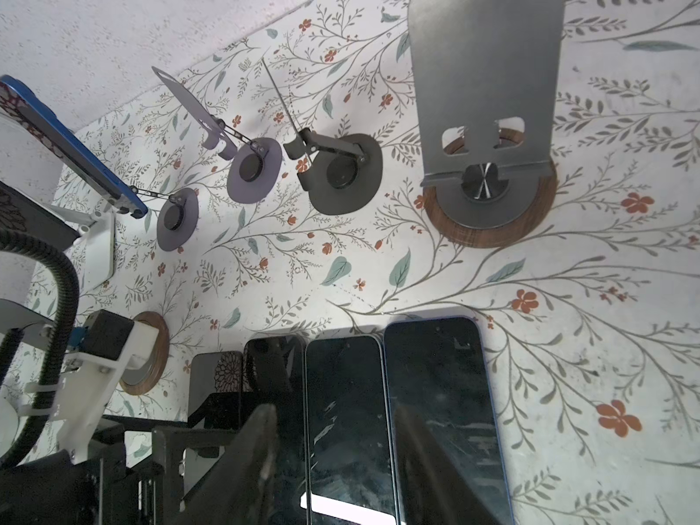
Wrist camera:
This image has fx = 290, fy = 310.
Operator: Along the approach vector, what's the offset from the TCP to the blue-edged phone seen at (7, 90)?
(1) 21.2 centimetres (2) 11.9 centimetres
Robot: (1) 21.2 centimetres
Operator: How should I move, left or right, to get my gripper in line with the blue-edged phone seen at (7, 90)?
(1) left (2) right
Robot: (1) left
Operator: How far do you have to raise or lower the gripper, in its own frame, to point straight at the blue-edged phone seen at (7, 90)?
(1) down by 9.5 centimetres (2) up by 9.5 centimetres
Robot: (2) up by 9.5 centimetres
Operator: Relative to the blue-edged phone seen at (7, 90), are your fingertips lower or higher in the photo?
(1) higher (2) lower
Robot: (2) lower
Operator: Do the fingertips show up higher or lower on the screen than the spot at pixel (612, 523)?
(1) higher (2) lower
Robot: (1) higher
